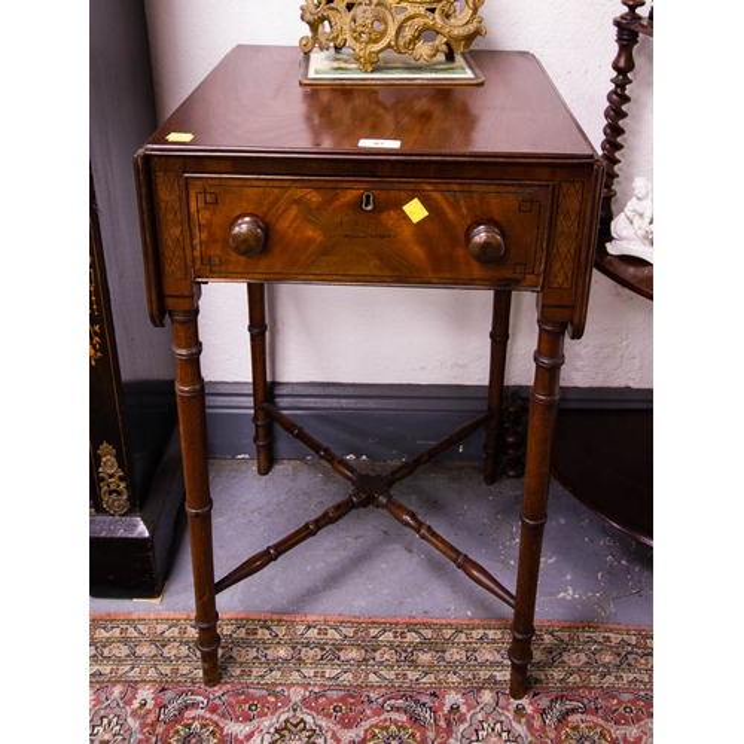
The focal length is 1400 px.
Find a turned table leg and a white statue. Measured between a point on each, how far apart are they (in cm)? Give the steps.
Turned table leg: at (536, 494), depth ≈ 175.6 cm
White statue: at (634, 225), depth ≈ 200.7 cm
Offset in the image plane ≈ 40.2 cm
Depth offset = 200.7 - 175.6 = 25.1 cm
Total distance = √(offset in the image plane² + depth offset²) = √(40.2² + 25.1²) = 47.4 cm
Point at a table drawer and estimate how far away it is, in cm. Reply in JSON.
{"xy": [368, 232], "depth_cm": 159.8}
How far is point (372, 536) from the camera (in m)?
2.159
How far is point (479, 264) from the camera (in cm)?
160.6
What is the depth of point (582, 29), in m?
2.030
